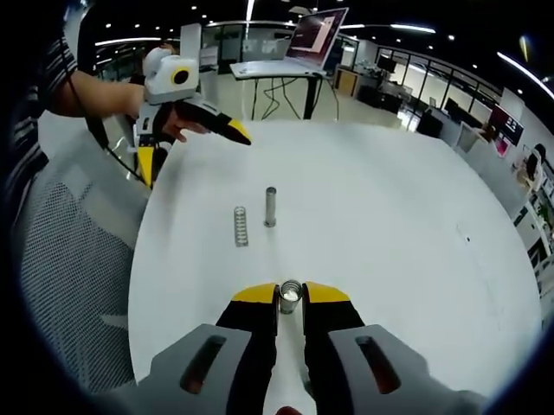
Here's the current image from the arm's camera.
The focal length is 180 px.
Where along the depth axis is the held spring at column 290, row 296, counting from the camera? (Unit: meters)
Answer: 0.117 meters
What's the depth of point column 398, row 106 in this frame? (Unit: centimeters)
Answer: 384.3 centimeters
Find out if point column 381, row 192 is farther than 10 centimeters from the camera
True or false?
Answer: True
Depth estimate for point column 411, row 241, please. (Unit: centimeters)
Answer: 23.1 centimeters
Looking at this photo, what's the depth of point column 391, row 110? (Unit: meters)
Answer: 4.018 meters
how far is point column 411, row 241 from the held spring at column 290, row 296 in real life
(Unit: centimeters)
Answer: 22.5 centimeters
